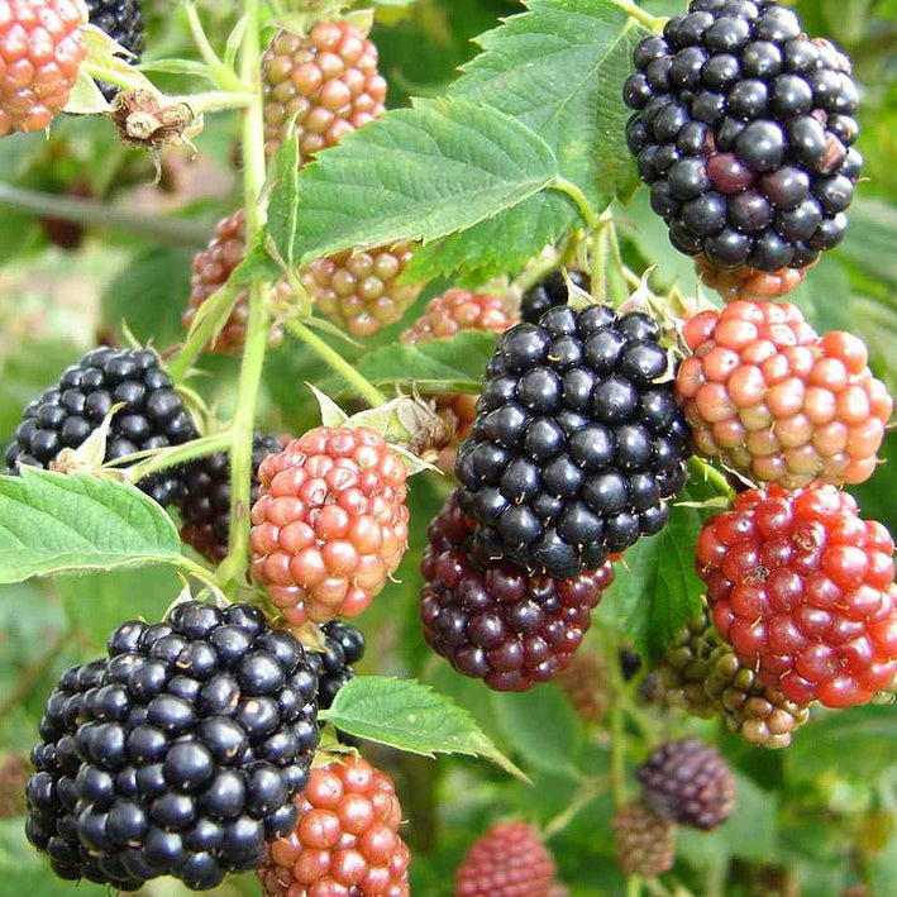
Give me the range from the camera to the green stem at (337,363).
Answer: 18.5 centimeters.
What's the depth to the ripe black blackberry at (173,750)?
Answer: 15.5 centimeters.
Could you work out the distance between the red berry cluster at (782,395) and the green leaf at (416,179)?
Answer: 4.5 centimeters.
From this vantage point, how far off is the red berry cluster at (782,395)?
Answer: 16.5 centimeters.
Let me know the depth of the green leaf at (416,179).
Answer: 18.2 centimeters.
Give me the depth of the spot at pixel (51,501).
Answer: 16.8 centimeters.
